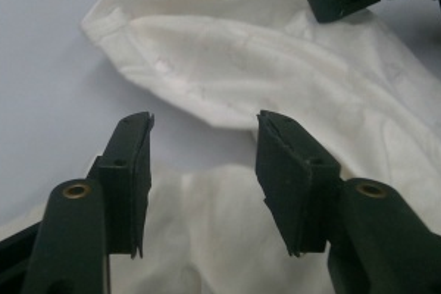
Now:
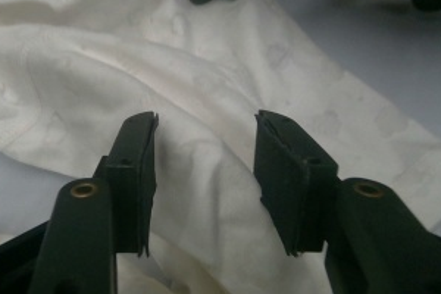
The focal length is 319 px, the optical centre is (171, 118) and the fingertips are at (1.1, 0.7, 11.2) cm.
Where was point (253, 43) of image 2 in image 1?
[372, 59]
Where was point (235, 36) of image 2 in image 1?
[356, 52]
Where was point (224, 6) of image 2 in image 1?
[345, 28]
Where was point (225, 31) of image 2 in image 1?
[347, 46]
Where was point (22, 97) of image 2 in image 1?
[176, 70]
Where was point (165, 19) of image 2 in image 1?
[297, 30]
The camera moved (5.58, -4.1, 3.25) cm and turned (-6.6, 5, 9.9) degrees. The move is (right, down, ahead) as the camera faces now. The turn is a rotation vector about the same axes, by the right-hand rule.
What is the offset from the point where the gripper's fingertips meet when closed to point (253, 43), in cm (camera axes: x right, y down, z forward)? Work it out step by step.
Same point in image 1: (372, 59)
Lens distortion: small
With the camera's turn undone = (372, 59) rotated by (6.6, -5, -9.9) degrees = (325, -7)
Parallax in x = 325 - 253 = 72 px
Pixels from centre = 325 - 171 = 154 px
Depth = (focal length * move right - pixels from centre * move ahead) / parallax = (319 * 5.58 - 154 * 3.25) / 72 = (1780.02 - 500.5) / 72 = 1279.52 / 72 = 17.8 cm
Right of the camera = (x - centre x) * depth / focal length = (253 - 171) * 17.8 / 319 = 4.6 cm
Down from the camera = (y - centre y) * depth / focal length = (43 - 118) * 17.8 / 319 = -4.2 cm
Offset = (right, down, depth) - fingertips = (4.6, -4.2, 17.8) - (1.1, 0.7, 11.2) = (3.5, -4.9, 6.6) cm
Would the fingertips close on that exact spot? no
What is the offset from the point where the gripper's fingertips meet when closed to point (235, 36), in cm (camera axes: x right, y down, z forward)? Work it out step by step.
Same point in image 1: (356, 52)
Lens distortion: small
With the camera's turn undone = (356, 52) rotated by (6.6, -5, -9.9) degrees = (310, -12)
Parallax in x = 310 - 235 = 75 px
Pixels from centre = 310 - 171 = 139 px
Depth = (focal length * move right - pixels from centre * move ahead) / parallax = (319 * 5.58 - 139 * 3.25) / 75 = (1780.02 - 451.75) / 75 = 1328.27 / 75 = 17.7 cm
Right of the camera = (x - centre x) * depth / focal length = (235 - 171) * 17.7 / 319 = 3.6 cm
Down from the camera = (y - centre y) * depth / focal length = (36 - 118) * 17.7 / 319 = -4.5 cm
Offset = (right, down, depth) - fingertips = (3.6, -4.5, 17.7) - (1.1, 0.7, 11.2) = (2.5, -5.2, 6.5) cm
Would the fingertips close on that exact spot? no
